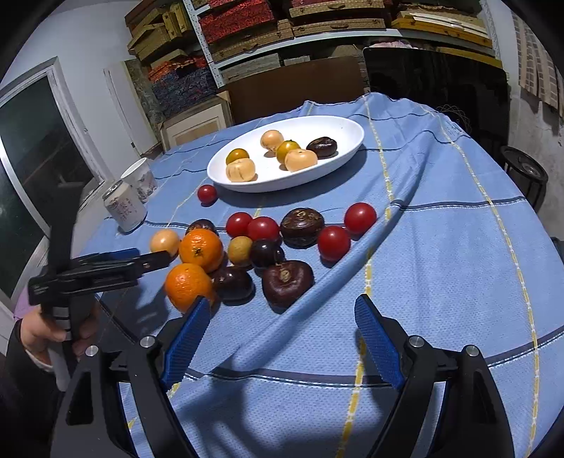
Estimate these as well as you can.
Query: If we want the dark brown fruit near (286, 280) and the orange near (200, 245) less likely to touch, which way should the orange near (200, 245) be nudged sideways in the picture, left or right?
Result: Left
Query: Is it accurate to tell a viewer of this photo that the dark brown fruit near (286, 280) sits on the right side of the orange near (200, 245)?
Result: Yes
